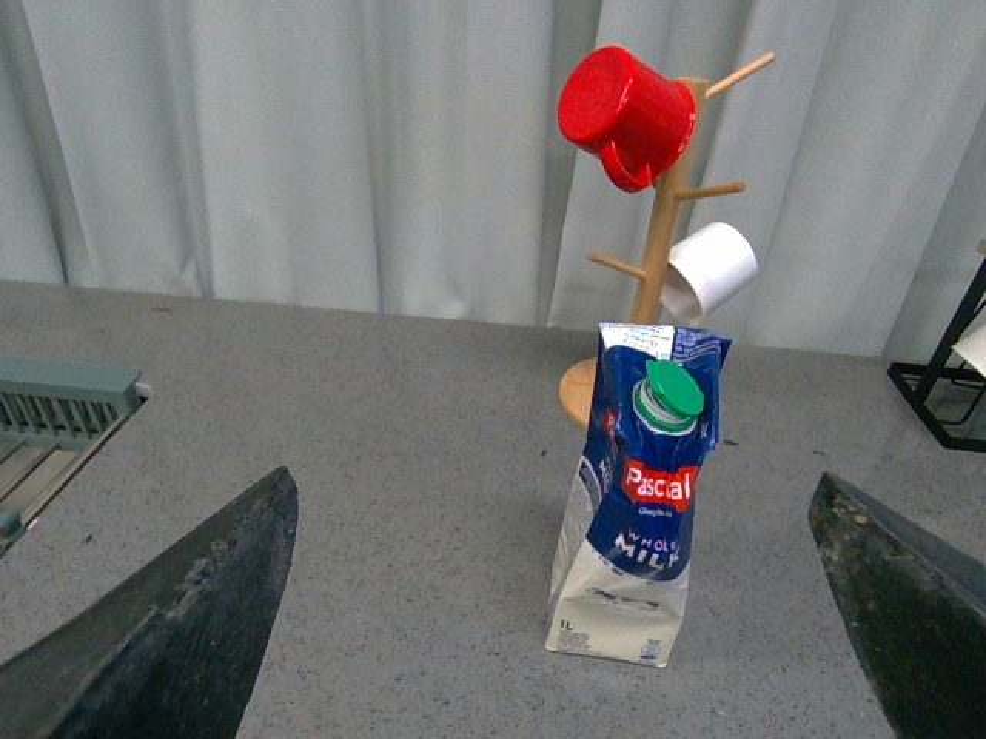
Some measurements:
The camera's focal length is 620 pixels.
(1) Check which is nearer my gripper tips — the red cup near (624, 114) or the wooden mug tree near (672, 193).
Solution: the red cup
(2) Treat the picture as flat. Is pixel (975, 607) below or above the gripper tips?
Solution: below
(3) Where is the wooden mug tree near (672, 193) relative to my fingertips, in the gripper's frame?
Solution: right: 13.0 cm; down: 4.2 cm; forward: 40.1 cm
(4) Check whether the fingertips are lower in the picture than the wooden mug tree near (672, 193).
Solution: yes
